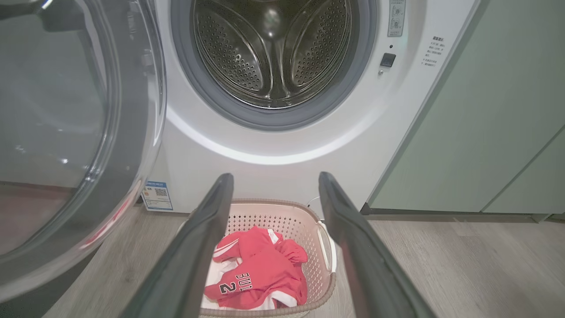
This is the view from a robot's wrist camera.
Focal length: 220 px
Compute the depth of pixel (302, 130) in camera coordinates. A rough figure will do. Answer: 0.48 metres
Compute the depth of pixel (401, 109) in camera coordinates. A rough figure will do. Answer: 0.44 metres
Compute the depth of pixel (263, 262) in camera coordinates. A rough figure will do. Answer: 0.45 metres
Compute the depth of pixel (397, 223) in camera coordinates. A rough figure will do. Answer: 0.76 metres
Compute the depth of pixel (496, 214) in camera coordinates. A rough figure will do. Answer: 0.76 metres
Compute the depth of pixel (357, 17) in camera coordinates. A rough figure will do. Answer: 0.35 metres
